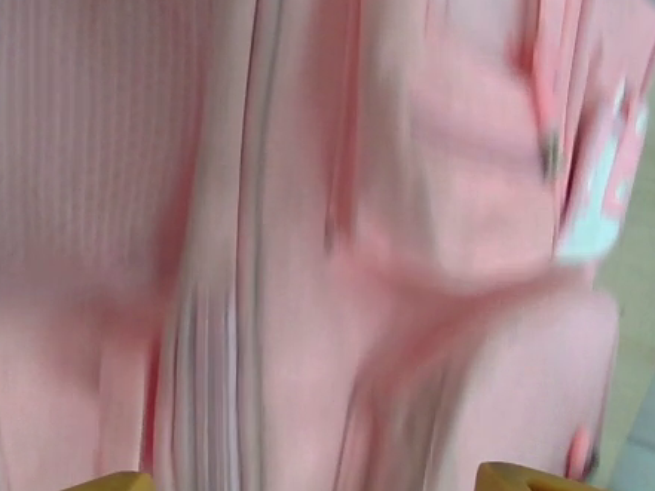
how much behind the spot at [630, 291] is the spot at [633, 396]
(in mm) about 107 mm
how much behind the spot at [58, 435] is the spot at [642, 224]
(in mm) about 396 mm
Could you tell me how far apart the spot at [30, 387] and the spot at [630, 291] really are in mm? about 583 mm
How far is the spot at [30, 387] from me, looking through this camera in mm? about 171 mm
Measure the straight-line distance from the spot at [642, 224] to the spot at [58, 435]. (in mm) about 562 mm
